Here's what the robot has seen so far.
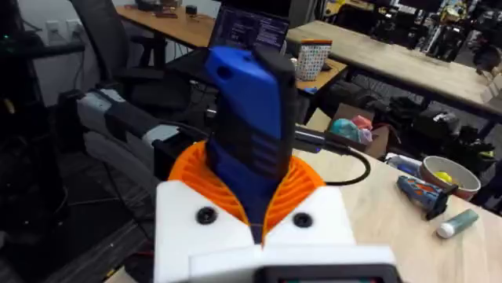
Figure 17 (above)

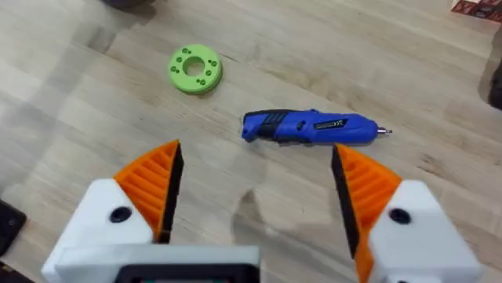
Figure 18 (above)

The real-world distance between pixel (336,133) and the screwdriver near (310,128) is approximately 1.5 inches.
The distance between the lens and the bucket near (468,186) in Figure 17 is 31.7 inches.
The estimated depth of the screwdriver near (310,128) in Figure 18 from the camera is 16.6 inches.
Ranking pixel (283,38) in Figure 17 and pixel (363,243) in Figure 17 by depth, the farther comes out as pixel (283,38) in Figure 17.
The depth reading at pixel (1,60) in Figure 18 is 20.7 inches.
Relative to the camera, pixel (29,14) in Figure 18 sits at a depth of 21.6 inches.
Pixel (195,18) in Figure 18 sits 20.9 inches from the camera.
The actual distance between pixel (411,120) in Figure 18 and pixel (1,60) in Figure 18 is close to 28.7 inches.
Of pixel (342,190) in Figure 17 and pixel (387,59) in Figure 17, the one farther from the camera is pixel (387,59) in Figure 17.
